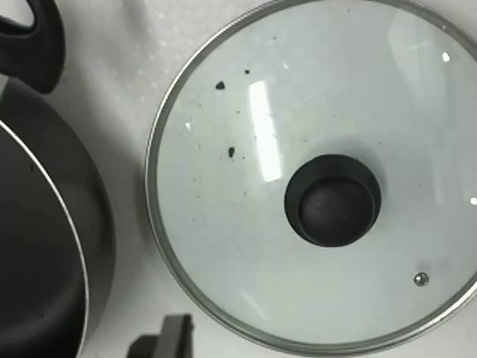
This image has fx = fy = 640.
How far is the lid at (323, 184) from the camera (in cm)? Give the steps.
Physical span ≈ 25.1 cm
Edge pixels: (202, 306), (469, 39)
Span in the image = √((469 − 202)² + (306 − 39)²) = 378 px
Distance from the camera = focal length × physical span ÷ span in the image = 640 × 25.1 ÷ 378 = 42.5 cm
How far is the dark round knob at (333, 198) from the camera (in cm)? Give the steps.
Physical span ≈ 6.0 cm
Edge pixels: (298, 234), (366, 167)
Span in the image = √((366 − 298)² + (234 − 167)²) = 95 px
Distance from the camera = focal length × physical span ÷ span in the image = 640 × 6.0 ÷ 95 = 40.4 cm
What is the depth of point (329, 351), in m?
0.47
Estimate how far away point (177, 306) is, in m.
0.48
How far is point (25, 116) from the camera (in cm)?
36.1
